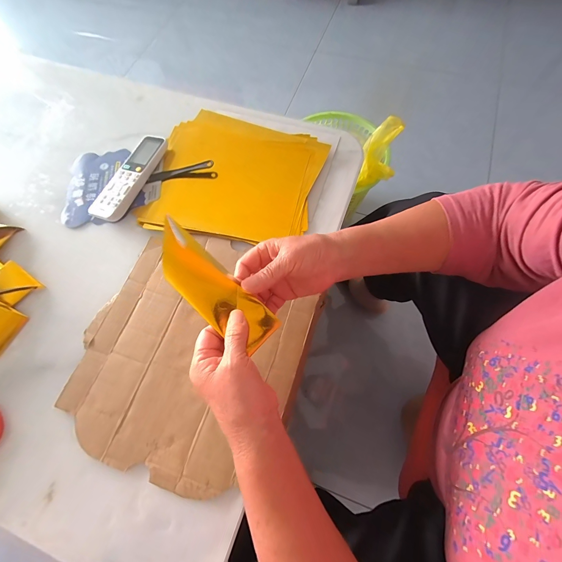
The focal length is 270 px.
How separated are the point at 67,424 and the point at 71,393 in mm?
37

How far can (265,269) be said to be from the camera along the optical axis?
28.3 cm

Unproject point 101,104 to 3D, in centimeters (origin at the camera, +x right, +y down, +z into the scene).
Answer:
(-37.0, -36.3, 56.5)

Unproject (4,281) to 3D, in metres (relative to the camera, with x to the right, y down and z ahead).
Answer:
(-0.409, 0.000, 0.406)

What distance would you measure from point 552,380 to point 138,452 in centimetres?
41.3

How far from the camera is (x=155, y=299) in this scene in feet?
1.29

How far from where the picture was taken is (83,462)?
0.32 metres

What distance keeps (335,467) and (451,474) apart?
75.3cm

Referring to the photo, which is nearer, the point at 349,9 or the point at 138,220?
the point at 138,220

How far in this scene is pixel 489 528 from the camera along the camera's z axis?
0.684 ft

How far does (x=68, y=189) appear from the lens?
0.47 m

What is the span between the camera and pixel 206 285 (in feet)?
0.94

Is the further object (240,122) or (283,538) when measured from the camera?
(240,122)

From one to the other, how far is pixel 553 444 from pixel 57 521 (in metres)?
0.48

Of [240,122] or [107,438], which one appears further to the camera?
[240,122]

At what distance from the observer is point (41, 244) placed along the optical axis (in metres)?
0.44

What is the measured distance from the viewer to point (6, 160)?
515 mm

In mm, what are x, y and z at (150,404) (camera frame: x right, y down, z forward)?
(-164, 155, 344)

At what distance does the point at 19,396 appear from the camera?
1.159 ft

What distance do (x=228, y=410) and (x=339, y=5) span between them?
77.76 inches

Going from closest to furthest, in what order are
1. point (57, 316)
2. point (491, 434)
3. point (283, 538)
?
point (283, 538)
point (491, 434)
point (57, 316)

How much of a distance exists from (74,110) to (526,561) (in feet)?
2.88

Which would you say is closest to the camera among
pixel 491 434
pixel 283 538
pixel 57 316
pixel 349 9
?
pixel 283 538
